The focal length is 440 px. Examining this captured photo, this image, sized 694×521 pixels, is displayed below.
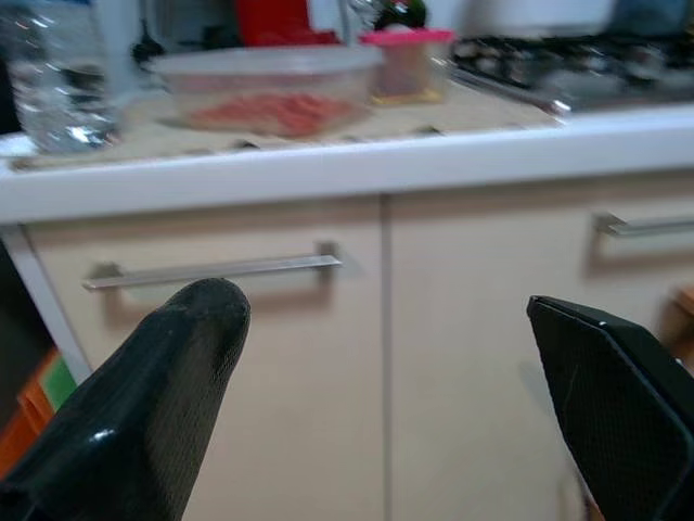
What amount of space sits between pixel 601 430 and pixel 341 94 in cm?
32.9

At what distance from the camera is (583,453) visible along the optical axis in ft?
0.262

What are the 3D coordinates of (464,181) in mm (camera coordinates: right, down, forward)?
(87, -65, 342)

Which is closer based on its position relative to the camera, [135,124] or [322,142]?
[322,142]

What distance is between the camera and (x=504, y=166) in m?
0.340

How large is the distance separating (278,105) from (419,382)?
30.0cm

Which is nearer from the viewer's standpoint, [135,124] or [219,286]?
[219,286]

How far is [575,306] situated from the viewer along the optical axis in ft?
0.295

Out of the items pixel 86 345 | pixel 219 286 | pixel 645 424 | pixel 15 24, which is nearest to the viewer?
pixel 645 424

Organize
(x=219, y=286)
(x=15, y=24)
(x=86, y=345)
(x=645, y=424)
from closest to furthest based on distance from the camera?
1. (x=645, y=424)
2. (x=219, y=286)
3. (x=15, y=24)
4. (x=86, y=345)

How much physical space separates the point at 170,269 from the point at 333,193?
14.9cm

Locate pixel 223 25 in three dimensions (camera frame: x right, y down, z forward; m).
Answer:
(-0.232, -0.433, 0.782)

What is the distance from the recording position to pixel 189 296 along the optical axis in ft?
0.279

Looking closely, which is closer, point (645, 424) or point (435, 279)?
point (645, 424)

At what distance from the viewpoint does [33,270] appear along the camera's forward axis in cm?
35.2

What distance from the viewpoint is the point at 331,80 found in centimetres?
33.4

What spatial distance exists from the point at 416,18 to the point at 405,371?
2.026 feet

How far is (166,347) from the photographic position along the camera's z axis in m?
0.067

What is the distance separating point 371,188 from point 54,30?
0.825 feet

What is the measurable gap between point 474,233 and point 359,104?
15.3cm

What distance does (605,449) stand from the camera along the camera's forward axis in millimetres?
73

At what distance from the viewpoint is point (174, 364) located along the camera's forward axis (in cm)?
6.5

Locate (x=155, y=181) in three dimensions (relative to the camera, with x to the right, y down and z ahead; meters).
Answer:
(-0.145, -0.062, 0.320)
